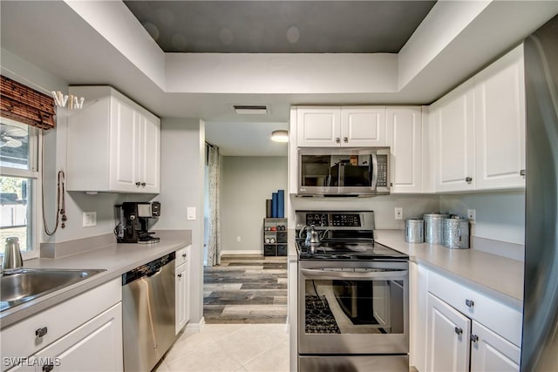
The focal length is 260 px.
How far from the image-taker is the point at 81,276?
4.64 ft

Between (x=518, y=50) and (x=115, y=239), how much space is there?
3.01m

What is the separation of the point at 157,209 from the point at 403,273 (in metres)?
2.07

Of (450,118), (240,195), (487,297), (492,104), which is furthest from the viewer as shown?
(240,195)

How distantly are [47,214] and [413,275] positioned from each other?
2.49 meters

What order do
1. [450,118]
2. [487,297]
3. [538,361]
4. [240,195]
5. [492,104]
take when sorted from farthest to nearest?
[240,195]
[450,118]
[492,104]
[487,297]
[538,361]

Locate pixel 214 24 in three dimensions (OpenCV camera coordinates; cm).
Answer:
(-41, -101, 165)

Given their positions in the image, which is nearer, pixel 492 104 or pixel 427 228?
pixel 492 104

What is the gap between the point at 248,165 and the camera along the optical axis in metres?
6.14

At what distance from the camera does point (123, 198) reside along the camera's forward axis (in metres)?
2.43

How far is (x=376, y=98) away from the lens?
213 cm

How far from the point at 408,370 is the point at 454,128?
1736 mm

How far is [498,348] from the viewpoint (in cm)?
114

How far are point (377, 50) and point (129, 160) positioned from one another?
2.06 meters

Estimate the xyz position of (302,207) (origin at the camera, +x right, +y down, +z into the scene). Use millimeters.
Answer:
(234, 213, 2570)

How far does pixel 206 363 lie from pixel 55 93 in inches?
81.9

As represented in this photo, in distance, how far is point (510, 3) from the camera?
1084 millimetres

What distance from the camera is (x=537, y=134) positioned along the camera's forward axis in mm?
842

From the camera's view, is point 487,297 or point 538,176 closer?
point 538,176

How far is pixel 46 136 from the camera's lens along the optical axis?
69.5 inches

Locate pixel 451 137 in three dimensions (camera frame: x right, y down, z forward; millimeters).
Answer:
(1270, -360, 1940)

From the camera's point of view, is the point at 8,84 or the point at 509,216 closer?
the point at 8,84

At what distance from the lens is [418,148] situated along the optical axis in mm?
2248
